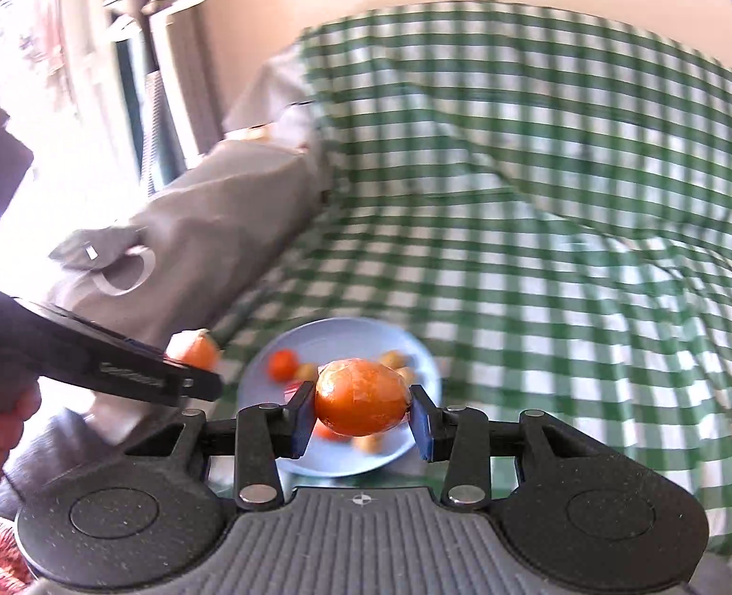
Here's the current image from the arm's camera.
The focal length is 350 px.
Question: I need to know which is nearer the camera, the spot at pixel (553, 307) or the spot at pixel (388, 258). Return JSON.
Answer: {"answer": "spot at pixel (553, 307)"}

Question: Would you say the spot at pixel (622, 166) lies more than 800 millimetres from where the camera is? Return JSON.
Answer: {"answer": false}

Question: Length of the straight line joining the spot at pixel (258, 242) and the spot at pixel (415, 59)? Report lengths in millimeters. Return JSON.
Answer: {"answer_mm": 456}

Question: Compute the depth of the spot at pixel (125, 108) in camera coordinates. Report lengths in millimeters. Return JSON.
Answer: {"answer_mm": 711}

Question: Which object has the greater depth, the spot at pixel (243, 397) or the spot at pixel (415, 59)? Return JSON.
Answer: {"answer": "spot at pixel (415, 59)"}

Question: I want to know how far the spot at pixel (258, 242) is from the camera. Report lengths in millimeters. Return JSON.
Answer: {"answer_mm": 493}

